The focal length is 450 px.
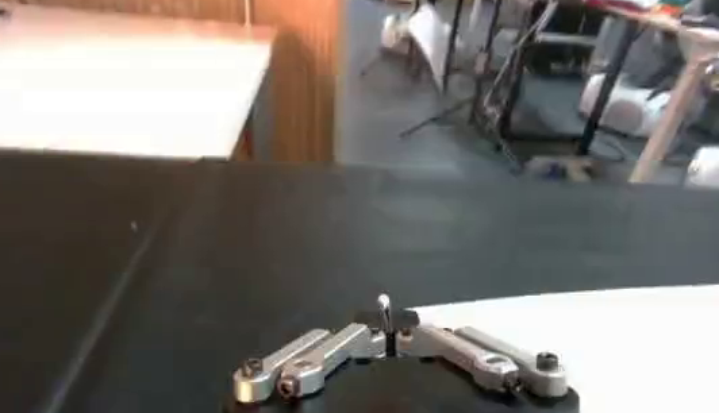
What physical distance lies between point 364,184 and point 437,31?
299.9cm

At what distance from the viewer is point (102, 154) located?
44.6cm

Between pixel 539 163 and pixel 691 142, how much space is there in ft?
4.154

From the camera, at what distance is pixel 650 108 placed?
2.574m

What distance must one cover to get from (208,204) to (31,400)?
19.3 cm

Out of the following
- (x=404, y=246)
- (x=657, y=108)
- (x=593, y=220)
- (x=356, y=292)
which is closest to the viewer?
(x=356, y=292)

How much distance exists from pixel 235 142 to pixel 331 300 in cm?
27.1

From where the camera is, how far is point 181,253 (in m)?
0.343

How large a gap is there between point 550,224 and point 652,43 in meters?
3.128

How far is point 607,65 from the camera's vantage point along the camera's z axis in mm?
3418

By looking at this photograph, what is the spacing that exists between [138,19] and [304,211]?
29.54 inches

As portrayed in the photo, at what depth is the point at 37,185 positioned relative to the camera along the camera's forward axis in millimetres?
397

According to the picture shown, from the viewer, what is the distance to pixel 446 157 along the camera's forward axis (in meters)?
2.276

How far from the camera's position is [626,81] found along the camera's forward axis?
274.4 cm

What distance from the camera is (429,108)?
2.831 meters

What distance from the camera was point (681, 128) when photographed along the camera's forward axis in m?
2.907

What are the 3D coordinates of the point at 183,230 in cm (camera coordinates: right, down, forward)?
(-14.4, 1.9, 36.5)

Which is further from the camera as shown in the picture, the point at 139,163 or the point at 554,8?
the point at 554,8

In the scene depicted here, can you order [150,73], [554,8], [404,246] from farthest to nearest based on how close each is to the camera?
[554,8], [150,73], [404,246]

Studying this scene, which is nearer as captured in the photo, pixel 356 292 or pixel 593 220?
pixel 356 292

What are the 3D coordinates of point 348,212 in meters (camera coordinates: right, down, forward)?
(-0.010, 0.006, 0.403)

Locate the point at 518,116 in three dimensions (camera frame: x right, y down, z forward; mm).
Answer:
(1014, -573, 2837)

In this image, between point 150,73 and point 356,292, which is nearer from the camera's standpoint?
point 356,292
